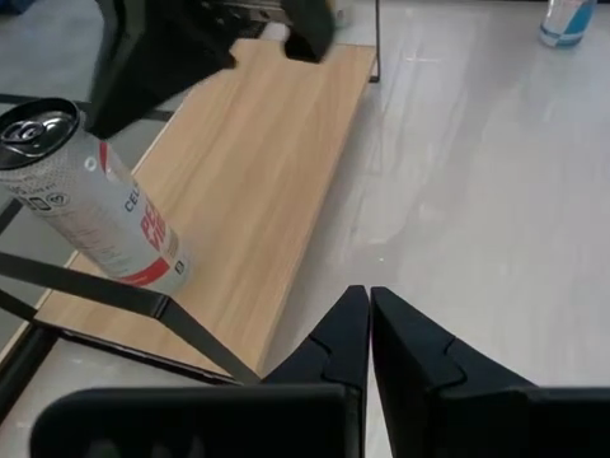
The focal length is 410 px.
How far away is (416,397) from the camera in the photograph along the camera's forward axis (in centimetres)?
6.5

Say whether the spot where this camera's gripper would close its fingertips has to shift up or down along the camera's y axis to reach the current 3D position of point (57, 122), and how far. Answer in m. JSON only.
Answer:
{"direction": "up", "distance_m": 0.077}

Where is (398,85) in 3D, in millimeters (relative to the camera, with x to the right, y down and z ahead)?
(118, -179, 511)

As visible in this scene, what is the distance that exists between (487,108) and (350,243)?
0.788ft

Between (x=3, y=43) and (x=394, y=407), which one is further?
(x=3, y=43)

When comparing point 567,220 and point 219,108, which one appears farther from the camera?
point 219,108

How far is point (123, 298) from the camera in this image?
181 millimetres

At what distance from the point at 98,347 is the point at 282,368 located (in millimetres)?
345

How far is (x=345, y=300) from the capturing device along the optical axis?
3.75 inches

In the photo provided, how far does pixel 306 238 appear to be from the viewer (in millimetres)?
348

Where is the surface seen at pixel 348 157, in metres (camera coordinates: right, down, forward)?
(0.049, -0.079, 0.455)

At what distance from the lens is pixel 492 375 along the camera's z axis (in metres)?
0.06

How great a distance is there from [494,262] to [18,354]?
410 mm

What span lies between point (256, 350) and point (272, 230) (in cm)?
10.4

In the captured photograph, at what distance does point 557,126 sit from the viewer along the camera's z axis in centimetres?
43.4

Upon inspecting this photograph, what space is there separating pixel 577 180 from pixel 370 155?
0.21 meters

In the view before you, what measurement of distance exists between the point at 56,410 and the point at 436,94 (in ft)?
1.71

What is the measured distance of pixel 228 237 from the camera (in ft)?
1.17

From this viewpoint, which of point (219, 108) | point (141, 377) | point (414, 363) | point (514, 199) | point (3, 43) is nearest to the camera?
point (414, 363)

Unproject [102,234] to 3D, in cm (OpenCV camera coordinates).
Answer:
(-12.4, 0.4, 26.0)

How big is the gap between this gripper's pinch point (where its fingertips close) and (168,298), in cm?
10.2

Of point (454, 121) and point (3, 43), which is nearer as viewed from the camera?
point (454, 121)

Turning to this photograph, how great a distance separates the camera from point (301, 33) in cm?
17.9

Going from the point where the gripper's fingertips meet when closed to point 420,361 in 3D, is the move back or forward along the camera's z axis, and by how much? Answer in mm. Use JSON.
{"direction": "back", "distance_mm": 44}

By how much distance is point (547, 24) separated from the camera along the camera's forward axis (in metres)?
0.50

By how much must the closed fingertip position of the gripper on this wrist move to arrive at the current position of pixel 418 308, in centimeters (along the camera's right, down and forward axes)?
(8.0, 4.7, 23.6)

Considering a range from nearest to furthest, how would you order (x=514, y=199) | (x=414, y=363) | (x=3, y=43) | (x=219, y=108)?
(x=414, y=363), (x=514, y=199), (x=219, y=108), (x=3, y=43)
